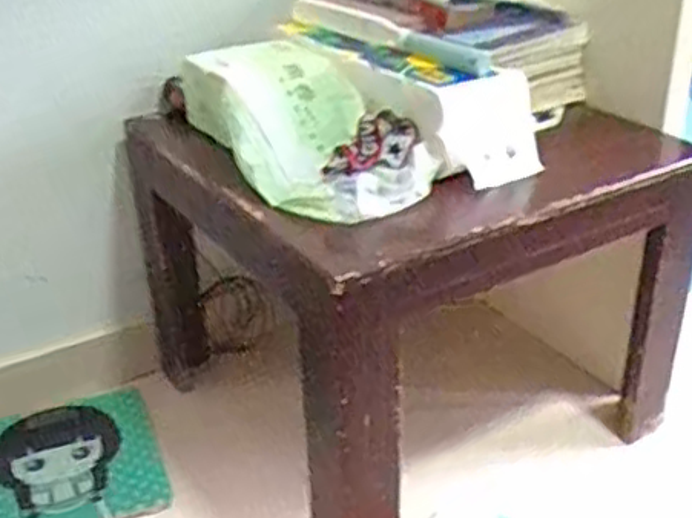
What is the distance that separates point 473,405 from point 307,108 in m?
0.484

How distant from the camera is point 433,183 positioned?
3.268ft

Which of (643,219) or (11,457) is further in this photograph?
(11,457)

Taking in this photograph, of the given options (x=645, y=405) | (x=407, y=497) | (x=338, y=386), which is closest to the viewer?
(x=338, y=386)

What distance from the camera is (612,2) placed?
1.263 meters

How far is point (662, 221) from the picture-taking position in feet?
3.481

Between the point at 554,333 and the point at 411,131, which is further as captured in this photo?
the point at 554,333

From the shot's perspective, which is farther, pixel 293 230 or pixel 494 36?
pixel 494 36

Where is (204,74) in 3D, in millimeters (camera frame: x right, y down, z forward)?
(-178, -233, 1105)

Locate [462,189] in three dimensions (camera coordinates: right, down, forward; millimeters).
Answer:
(134, -80, 999)

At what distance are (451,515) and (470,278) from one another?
0.336 metres

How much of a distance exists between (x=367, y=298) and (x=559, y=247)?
0.828 feet

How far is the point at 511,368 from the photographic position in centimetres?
121.8

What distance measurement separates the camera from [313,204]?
932 millimetres

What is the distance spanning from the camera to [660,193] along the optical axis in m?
1.034

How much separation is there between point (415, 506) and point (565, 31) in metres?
0.679

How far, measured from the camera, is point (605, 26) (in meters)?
1.275

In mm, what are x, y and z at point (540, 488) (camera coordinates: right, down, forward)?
(260, 306, 1164)

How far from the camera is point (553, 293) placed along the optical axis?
44.07 inches

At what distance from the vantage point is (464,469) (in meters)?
1.203

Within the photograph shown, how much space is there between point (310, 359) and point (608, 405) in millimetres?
542

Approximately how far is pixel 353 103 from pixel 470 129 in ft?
0.611

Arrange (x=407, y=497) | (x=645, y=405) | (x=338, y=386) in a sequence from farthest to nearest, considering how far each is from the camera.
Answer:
(x=645, y=405), (x=407, y=497), (x=338, y=386)
